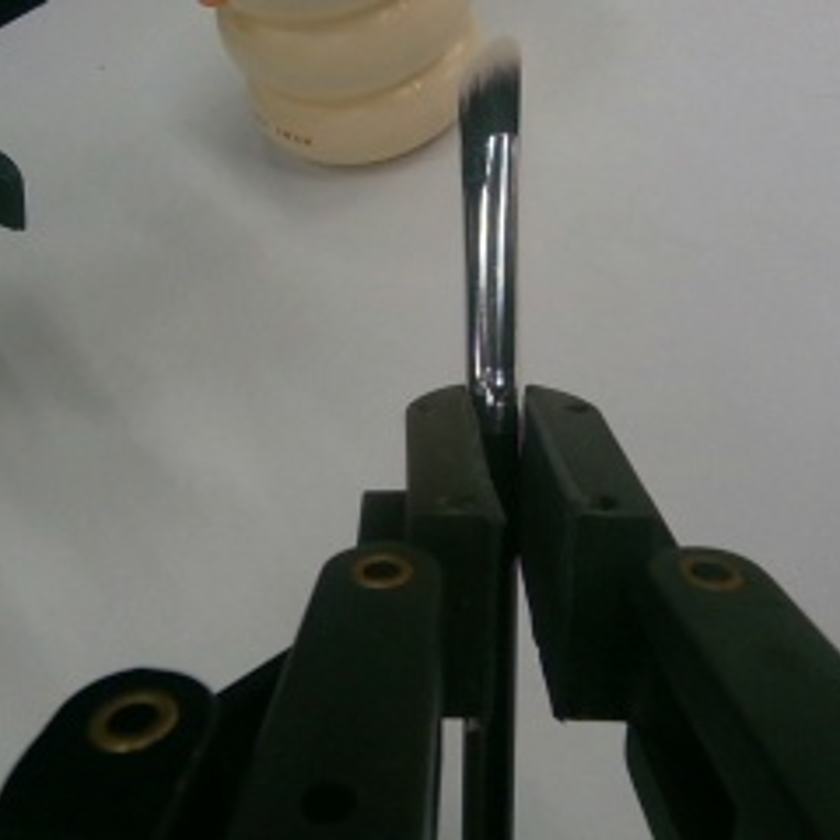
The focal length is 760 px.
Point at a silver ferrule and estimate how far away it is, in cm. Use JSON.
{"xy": [484, 190], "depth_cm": 8.9}
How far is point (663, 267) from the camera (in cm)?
26.6
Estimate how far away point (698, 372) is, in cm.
24.3
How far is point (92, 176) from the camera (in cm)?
34.9
